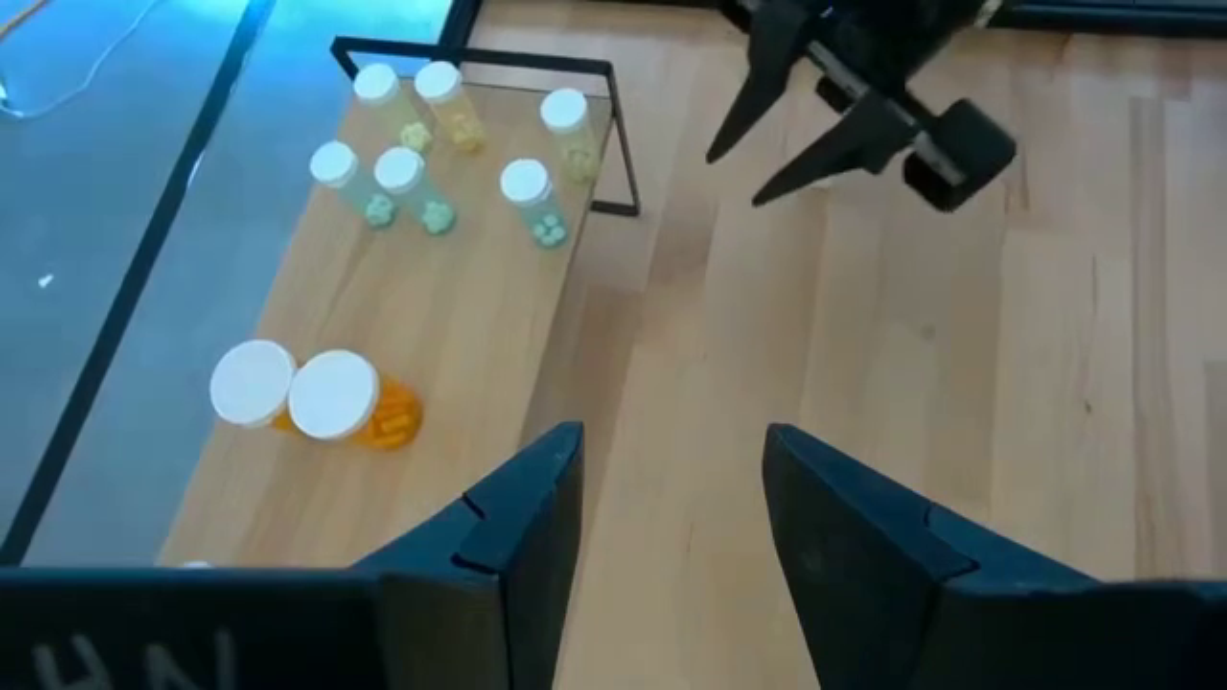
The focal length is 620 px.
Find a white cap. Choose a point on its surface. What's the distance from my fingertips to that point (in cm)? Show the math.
Where the fingertips would meet: at (676, 460), depth ≈ 11.0 cm
White cap: at (254, 372), depth ≈ 32.2 cm
Forward = object depth − fingertip depth = 32.2 − 11.0 = 21.2 cm
Right of the fingertips ≈ -20.0 cm
Down from the fingertips ≈ -0.8 cm
Total distance = √(forward² + right² + down²) = √(21.2² + (-20.0)² + (-0.8)²) = 29.2 cm
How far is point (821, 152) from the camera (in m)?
0.323
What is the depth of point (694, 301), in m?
0.527
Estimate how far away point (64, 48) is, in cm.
192.2
